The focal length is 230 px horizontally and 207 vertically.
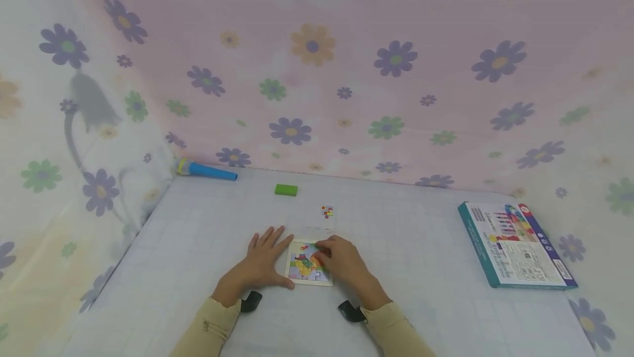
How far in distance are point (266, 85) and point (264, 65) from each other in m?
0.042

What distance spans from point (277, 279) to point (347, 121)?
0.393 m

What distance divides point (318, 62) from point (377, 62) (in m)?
0.096

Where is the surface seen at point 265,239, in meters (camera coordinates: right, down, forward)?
(-0.109, 0.161, 0.555)

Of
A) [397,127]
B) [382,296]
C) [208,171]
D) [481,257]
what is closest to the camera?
[382,296]

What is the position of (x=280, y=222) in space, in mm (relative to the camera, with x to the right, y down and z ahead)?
(-82, 125, 606)

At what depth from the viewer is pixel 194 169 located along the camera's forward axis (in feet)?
2.191

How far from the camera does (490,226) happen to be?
0.577 metres

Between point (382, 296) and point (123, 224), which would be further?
point (123, 224)

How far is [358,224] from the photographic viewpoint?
60.9 centimetres

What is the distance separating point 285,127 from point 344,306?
0.439 meters

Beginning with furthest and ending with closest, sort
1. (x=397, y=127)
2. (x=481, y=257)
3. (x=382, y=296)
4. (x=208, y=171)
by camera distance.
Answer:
(x=208, y=171) → (x=481, y=257) → (x=397, y=127) → (x=382, y=296)

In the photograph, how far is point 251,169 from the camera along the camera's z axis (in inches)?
27.78

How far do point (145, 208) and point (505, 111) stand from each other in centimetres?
82.1

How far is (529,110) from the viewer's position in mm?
431

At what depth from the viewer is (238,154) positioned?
26.36 inches

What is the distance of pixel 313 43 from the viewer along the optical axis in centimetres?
35.7

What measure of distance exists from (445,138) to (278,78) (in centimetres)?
37.6

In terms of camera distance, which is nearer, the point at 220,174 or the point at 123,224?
the point at 123,224

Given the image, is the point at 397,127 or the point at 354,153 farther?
the point at 354,153

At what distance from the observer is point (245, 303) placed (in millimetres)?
451

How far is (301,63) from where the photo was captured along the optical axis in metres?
0.387

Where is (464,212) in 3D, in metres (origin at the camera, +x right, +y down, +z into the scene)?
(0.405, 0.099, 0.619)
